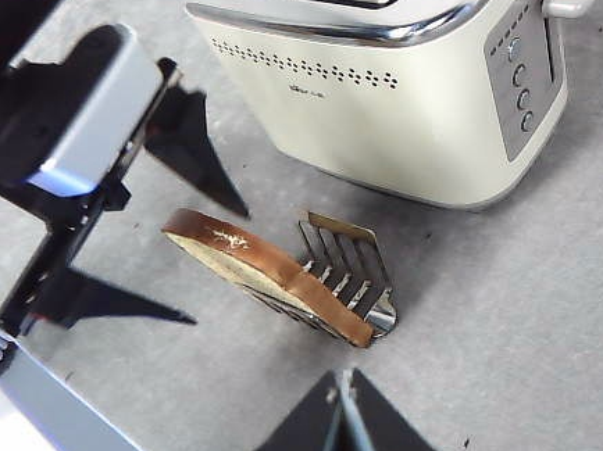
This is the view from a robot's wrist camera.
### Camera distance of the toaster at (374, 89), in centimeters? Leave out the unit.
38.9

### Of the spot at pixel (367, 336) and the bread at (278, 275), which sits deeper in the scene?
spot at pixel (367, 336)

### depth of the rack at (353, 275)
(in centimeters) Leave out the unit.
47.9

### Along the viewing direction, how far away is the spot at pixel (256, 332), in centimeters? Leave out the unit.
48.9

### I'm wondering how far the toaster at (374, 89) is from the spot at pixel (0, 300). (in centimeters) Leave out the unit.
44.9

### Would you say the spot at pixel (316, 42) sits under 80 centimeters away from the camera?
Yes

